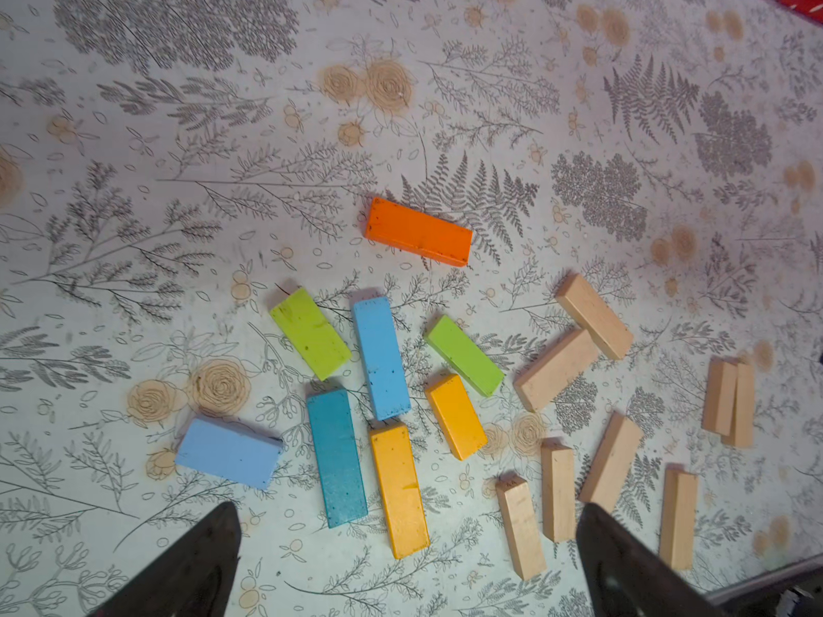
Prompt: Compute the up-down displacement of the orange block seen at column 399, row 225 from the gripper's pointing axis in the gripper's own frame. (Unit: inches) Number only. Use signs: + is down.
Response: -1.1

Prompt: Which way to the green block seen at column 450, row 341 from the tool tip, left or right?
Response: right

Prompt: What's the approach-axis offset to the orange block seen at column 399, row 225 from the fingertips? (Unit: inches) Number only.
Response: 8.4

Prompt: how far to the yellow block seen at column 447, row 395 from the fingertips
(Unit: inches) Number only.
Response: 7.3

Prompt: left or right to line up w/ the orange block seen at column 399, row 225?
Response: left

